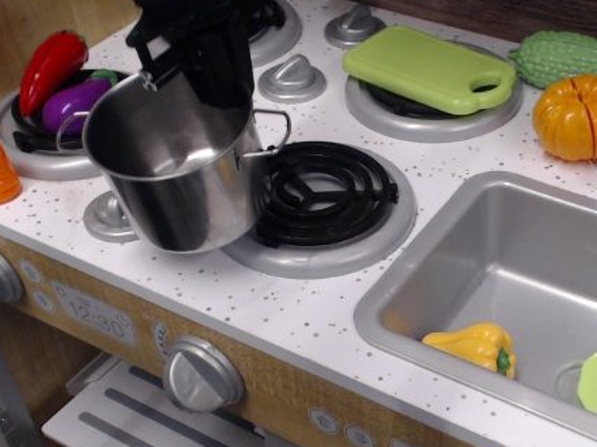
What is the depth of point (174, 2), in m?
0.460
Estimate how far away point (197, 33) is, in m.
0.484
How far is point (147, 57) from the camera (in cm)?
45.1
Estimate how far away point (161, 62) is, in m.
0.465
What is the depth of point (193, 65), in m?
0.477
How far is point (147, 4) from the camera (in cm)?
47.2
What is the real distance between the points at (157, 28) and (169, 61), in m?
0.018
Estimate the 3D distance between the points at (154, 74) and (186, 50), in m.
0.026
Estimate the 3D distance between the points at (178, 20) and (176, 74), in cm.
2.8
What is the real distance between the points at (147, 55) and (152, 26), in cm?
1.9
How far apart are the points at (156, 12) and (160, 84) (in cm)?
4.3
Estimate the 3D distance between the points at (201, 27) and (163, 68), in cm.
4.5
